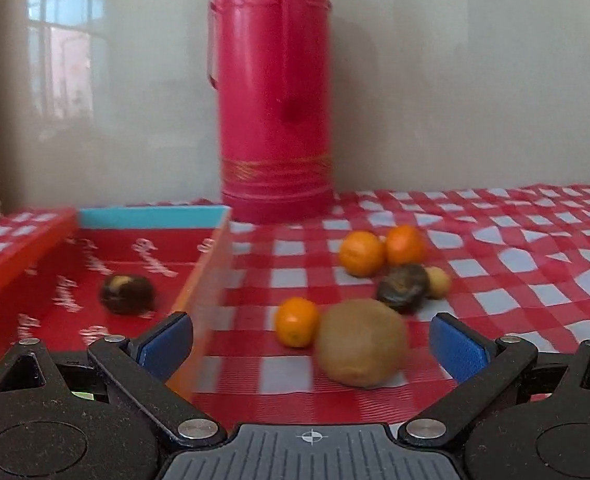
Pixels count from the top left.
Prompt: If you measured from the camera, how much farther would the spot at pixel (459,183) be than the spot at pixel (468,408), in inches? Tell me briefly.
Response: About 19.1 in further away.

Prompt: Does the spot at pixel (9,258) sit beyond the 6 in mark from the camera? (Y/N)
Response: Y

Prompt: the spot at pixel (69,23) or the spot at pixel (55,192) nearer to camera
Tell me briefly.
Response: That's the spot at pixel (69,23).

